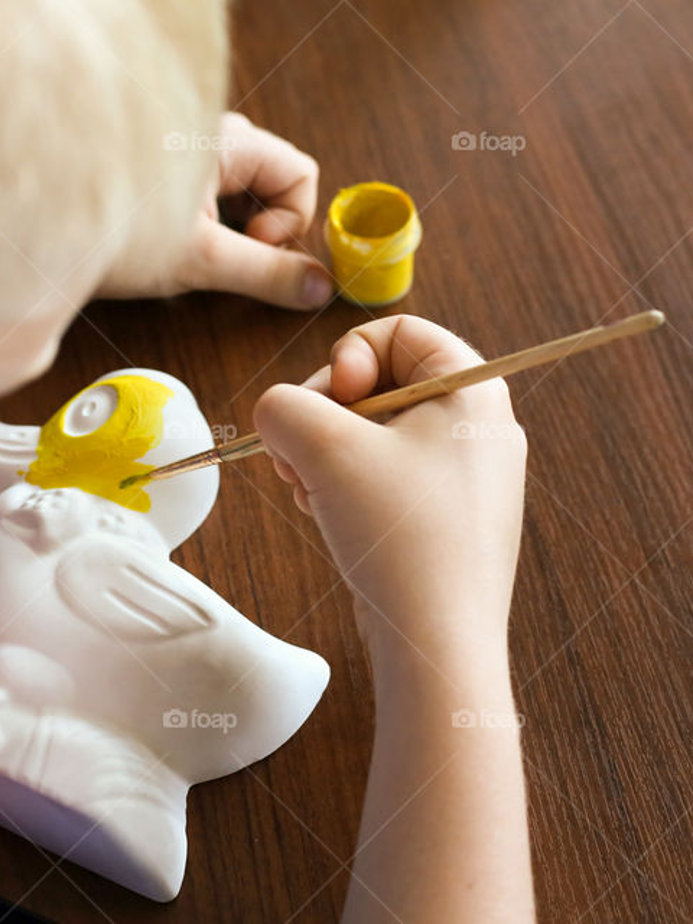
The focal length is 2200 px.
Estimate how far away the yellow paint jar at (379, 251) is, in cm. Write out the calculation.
Edges: (373, 181), (373, 307)
Actual size: about 3.7 cm
Size in pixels = 307 - 181 = 126 px
Distance from the camera = focal length * actual size / size in pixels = 2200 * 3.7 / 126 = 64.6 cm
